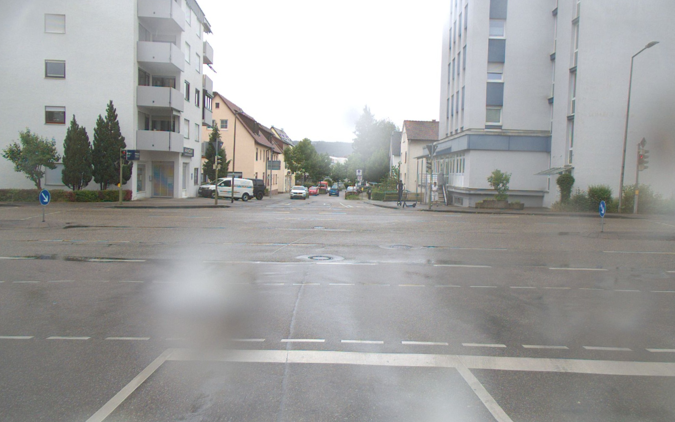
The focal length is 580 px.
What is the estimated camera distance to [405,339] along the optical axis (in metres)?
6.99

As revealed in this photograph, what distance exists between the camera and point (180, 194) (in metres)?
42.8

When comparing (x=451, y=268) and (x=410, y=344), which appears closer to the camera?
(x=410, y=344)

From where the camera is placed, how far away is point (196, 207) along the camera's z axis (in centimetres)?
3543

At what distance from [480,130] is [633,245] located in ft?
69.8

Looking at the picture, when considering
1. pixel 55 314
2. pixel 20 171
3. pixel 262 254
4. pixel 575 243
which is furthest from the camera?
pixel 20 171

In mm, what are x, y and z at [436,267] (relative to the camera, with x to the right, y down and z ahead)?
(2414, 1326, 14225)

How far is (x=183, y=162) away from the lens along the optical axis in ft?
142

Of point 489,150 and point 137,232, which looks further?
point 489,150

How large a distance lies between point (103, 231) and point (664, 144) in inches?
1218

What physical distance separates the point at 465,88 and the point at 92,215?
1033 inches

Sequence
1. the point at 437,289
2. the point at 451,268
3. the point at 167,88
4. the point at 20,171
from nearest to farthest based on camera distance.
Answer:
the point at 437,289 → the point at 451,268 → the point at 20,171 → the point at 167,88

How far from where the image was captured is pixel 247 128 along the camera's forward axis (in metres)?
68.0

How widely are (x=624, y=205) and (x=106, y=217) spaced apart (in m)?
27.0

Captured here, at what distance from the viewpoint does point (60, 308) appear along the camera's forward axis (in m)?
8.89

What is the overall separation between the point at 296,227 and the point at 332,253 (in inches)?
279

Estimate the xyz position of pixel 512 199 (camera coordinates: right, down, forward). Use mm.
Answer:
(12022, -747, 39994)

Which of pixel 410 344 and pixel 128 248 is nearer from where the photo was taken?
pixel 410 344

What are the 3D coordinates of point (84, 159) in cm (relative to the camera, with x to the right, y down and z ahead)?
(-1485, -289, 3440)

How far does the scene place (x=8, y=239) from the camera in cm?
1935

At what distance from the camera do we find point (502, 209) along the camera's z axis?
1386 inches

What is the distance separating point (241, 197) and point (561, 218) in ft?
94.5

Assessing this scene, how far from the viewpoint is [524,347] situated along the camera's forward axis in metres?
6.53
